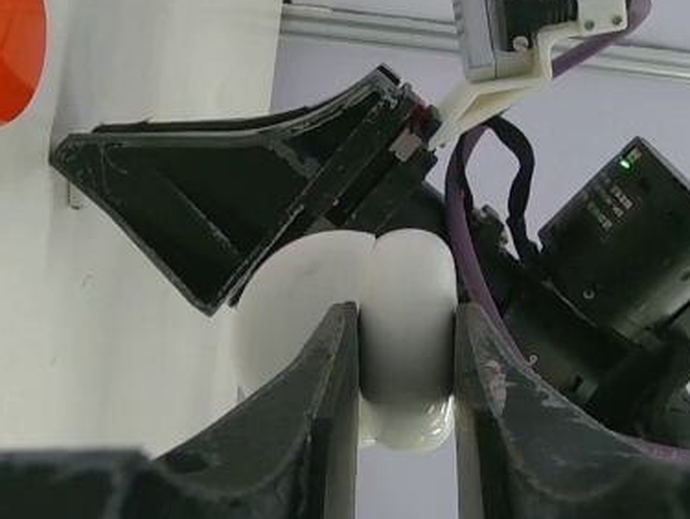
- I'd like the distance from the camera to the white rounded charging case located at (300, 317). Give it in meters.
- 0.16 meters.
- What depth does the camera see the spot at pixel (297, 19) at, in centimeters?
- 89 centimeters.
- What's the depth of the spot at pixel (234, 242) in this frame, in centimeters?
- 26 centimeters.
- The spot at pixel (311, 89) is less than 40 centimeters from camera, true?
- No.
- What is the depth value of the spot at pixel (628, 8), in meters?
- 0.22 meters.
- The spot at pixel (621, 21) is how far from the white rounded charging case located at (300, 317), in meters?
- 0.15 meters.
